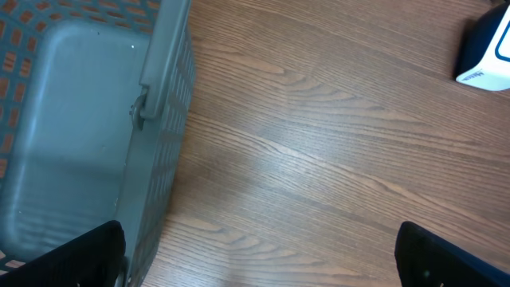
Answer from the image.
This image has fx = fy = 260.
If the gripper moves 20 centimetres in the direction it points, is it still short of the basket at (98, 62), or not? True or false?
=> true
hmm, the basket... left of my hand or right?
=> To grasp the basket, the jaws have to slide left.
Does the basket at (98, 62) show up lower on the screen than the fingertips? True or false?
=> False.
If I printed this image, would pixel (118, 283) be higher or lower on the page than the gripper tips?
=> In the image, pixel (118, 283) appears lower than the gripper tips.
